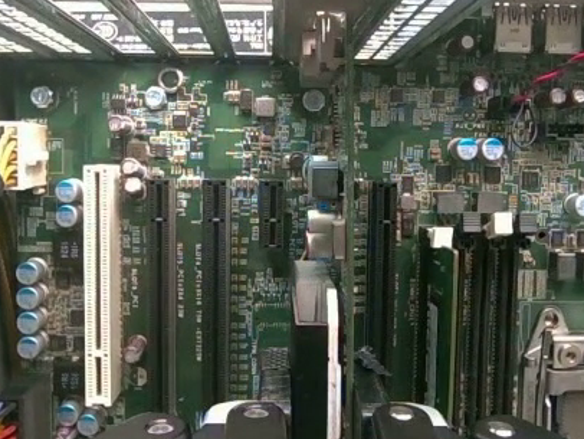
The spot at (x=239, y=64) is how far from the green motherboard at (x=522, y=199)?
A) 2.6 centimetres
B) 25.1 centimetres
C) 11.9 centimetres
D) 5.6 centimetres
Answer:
C
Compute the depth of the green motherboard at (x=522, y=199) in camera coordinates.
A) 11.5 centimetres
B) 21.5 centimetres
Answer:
B
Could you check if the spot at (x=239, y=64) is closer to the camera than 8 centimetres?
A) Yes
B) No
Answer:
B
